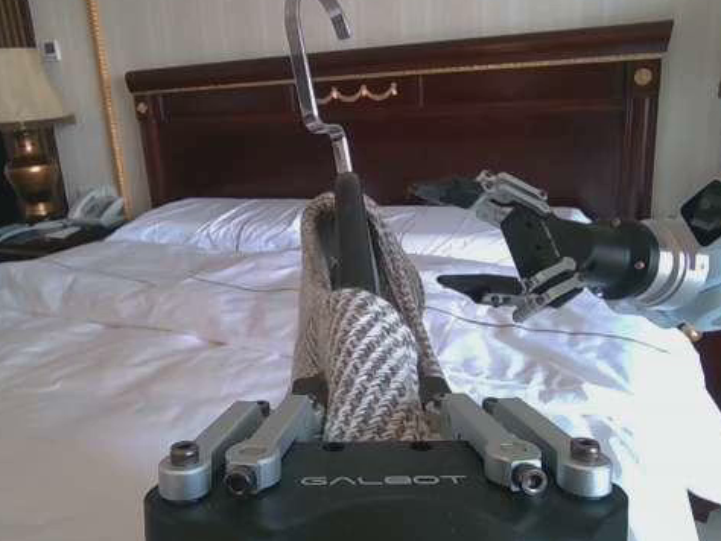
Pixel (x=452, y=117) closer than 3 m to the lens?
yes

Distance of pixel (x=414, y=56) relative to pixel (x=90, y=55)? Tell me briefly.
As the crow flies, pixel (x=90, y=55) to pixel (x=414, y=56) is 1.46 m.

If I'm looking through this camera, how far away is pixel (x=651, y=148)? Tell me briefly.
Looking through the camera, pixel (x=651, y=148) is about 1.77 m away.

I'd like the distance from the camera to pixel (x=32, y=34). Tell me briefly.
The estimated depth of pixel (x=32, y=34) from the camera is 2.56 m.

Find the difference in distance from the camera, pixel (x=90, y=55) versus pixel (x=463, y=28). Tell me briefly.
Relative to pixel (x=463, y=28), pixel (x=90, y=55) is further back by 0.57 m.

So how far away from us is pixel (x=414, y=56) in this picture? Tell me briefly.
Pixel (x=414, y=56) is at a depth of 1.93 m.

